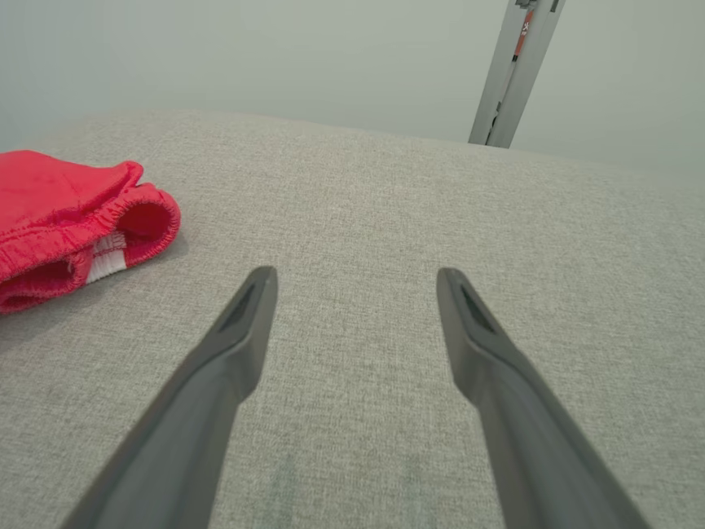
> Need depth of the surface at 184,430 from the camera. Report lengths in millimeters.
That's 64 millimeters.
> Am I right that the plain red garment seen at 2,222 is closer to the camera than the surface at 637,368, or not?
yes
> For my depth test, please say which of the surface at 191,19 and the surface at 33,323 is the farther object.
The surface at 191,19.
